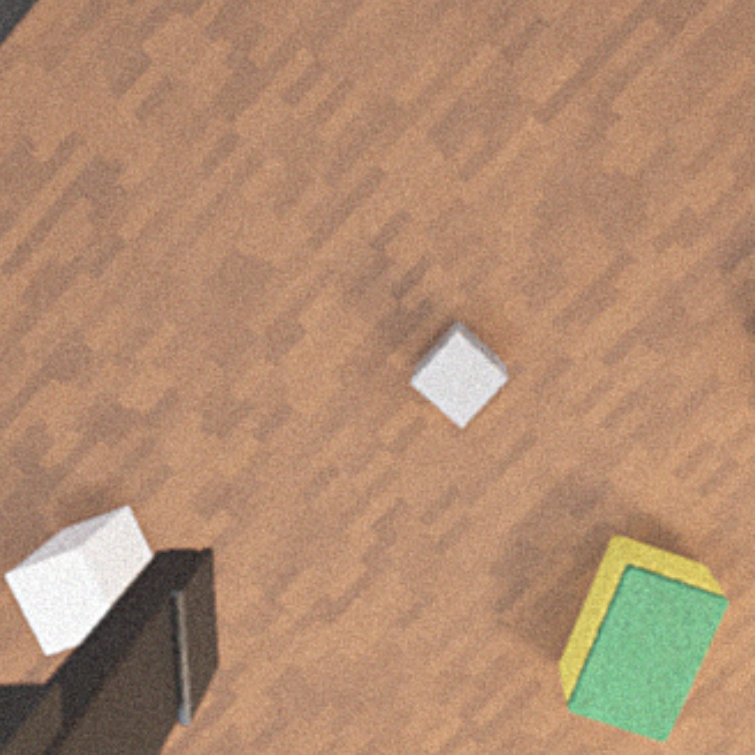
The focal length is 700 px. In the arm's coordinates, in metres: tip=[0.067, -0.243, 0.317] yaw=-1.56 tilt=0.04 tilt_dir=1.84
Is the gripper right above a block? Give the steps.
Block: pixel (459, 374)
Where the gripper would land: (478, 336)
Gap right in the picture ≈ -0.010 m
Gap up in the picture ≈ -0.013 m
Picture right, in the arm's axes = (cos(yaw), sin(yaw)) = (cos(-1.56), sin(-1.56)) = (0.011, -1.000)
Picture up, in the arm's axes = (-sin(yaw), cos(yaw)) = (1.000, 0.011)
Move = gap right × picture right + gap up × picture up = -0.010 × (0.011, -1.000) + (-0.013) × (1.000, 0.011) = (-0.013, 0.010) m
New position = tip + move = (0.067, -0.243) + (-0.013, 0.010) = (0.054, -0.233) m
Length of the move = √((-0.013)² + 0.010²) = 0.016 m
Lined up (within 0.02 m)? 0.016 < 0.02, so yes
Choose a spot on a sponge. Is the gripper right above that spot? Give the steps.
Sponge: pixel (641, 638)
Where the gripper would land: (478, 336)
Gap right in the picture ≈ 0.087 m
Gap up in the picture ≈ -0.158 m
Picture right, in the arm's axes = (cos(yaw), sin(yaw)) = (cos(-1.56), sin(-1.56)) = (0.011, -1.000)
Picture up, in the arm's axes = (-sin(yaw), cos(yaw)) = (1.000, 0.011)
Move = gap right × picture right + gap up × picture up = 0.087 × (0.011, -1.000) + (-0.158) × (1.000, 0.011) = (-0.157, -0.089) m
New position = tip + move = (0.067, -0.243) + (-0.157, -0.089) = (-0.090, -0.332) m
Length of the move = √((-0.157)² + (-0.089)²) = 0.180 m
Lined up (within 0.02 m)? 0.180 ≥ 0.02, so no
